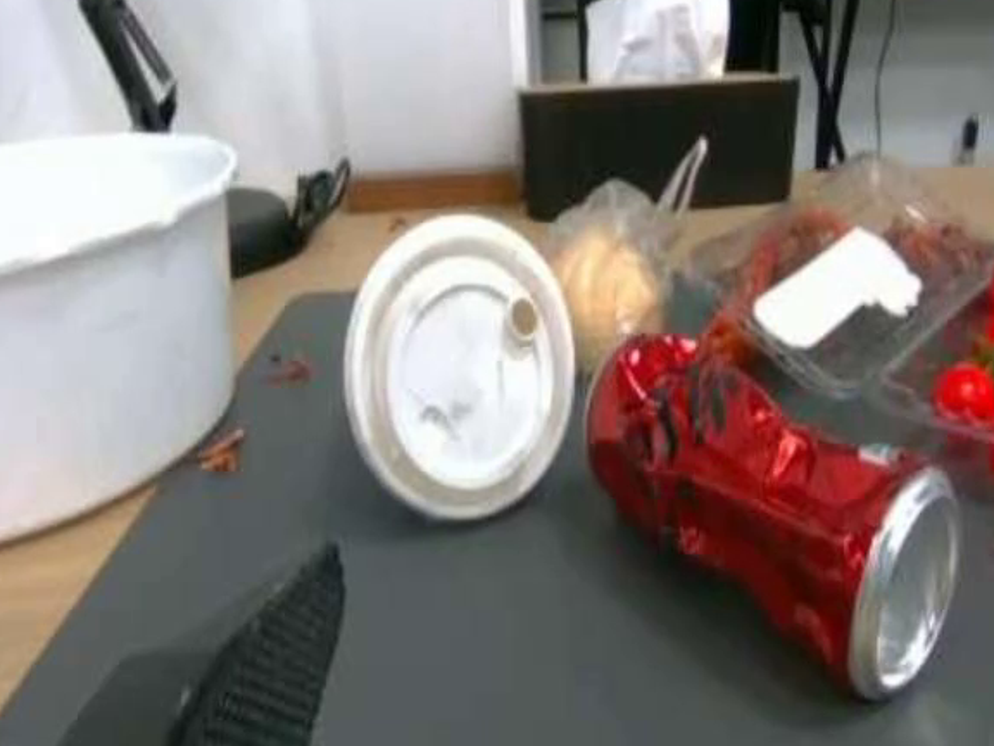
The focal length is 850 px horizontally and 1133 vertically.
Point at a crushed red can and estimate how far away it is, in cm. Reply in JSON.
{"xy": [770, 510], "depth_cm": 25.7}
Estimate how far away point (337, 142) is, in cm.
75.7
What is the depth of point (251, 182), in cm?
77.8
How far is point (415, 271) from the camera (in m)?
0.316
